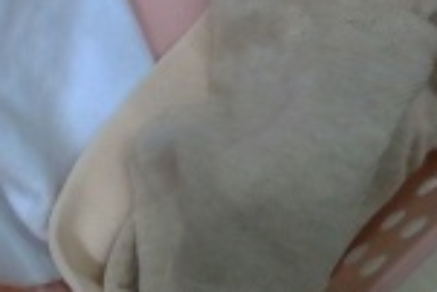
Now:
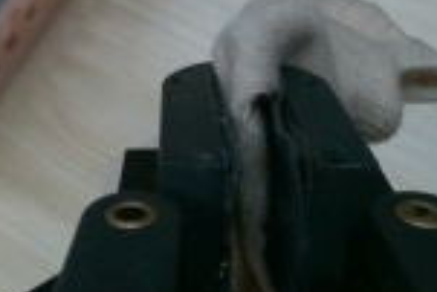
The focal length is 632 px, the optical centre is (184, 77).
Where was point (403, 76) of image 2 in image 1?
moved
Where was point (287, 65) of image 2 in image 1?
out of view
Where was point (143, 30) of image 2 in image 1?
out of view
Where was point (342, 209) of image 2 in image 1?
on the gripper
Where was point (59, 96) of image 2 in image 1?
out of view
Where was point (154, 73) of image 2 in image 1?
out of view
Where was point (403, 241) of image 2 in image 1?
on the gripper
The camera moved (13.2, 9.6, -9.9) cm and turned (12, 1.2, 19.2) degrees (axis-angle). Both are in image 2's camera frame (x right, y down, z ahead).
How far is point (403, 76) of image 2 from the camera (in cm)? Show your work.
Match in image 1: it moved, so can't triangulate
Depth ≈ 12.8 cm
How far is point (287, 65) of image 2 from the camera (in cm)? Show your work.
Match in image 1: out of view, so can't triangulate
Depth ≈ 11.4 cm
